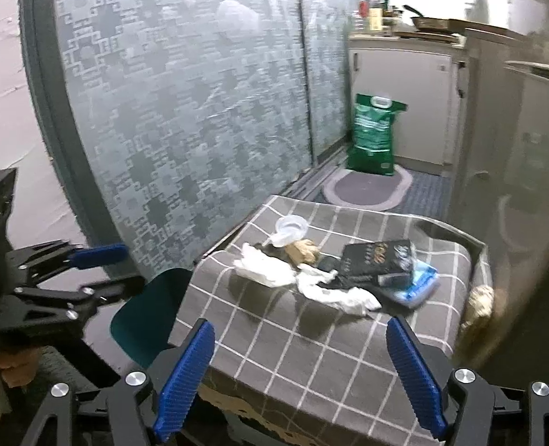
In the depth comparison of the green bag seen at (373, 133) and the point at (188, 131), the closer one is the point at (188, 131).
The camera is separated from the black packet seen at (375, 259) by 26cm.
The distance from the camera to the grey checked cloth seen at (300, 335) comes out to 24cm.
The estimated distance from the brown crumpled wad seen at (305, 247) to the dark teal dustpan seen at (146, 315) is 44cm.
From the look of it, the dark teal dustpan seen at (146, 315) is 57cm from the camera.
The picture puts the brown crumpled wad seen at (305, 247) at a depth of 32cm.
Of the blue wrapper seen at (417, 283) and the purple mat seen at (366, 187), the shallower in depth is the blue wrapper.
